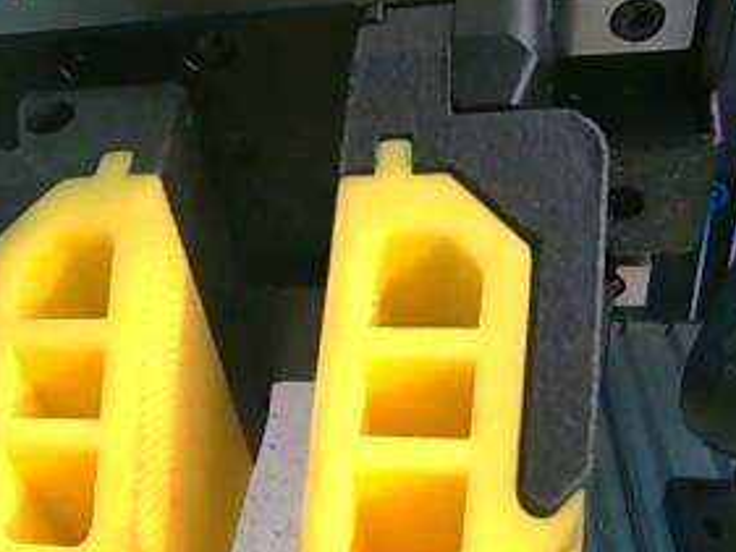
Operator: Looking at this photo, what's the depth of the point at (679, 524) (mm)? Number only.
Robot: 488
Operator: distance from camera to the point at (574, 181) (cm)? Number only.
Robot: 10.4
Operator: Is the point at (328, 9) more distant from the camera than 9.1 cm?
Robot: yes
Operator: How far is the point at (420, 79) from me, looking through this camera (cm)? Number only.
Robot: 11.2
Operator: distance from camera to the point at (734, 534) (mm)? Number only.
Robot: 410
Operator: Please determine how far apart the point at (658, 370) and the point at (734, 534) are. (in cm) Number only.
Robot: 25.1
